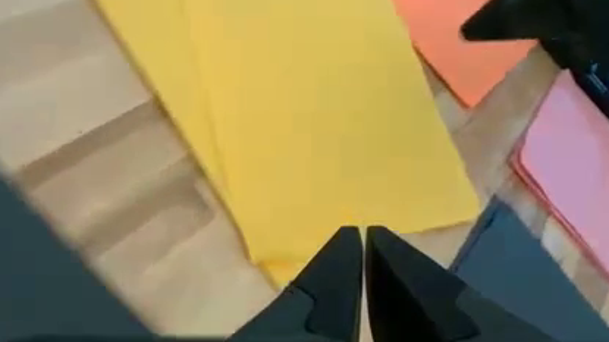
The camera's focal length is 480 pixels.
What's the depth of the surface at (608, 148) in this frame in cm? Number only.
60.5

At what distance from the camera does the surface at (508, 250) appear in cm? Number only.
43.5

Depth reading at the surface at (184, 335) in cm? Number only.
27.7

From the camera, how far is the surface at (267, 209) in cm? Number only.
33.5

Need depth of the surface at (515, 156) from the camera. Answer in cm. Number only.
50.6

If I'm looking through this camera, how far away is the surface at (476, 104) in cm? Number only.
51.4

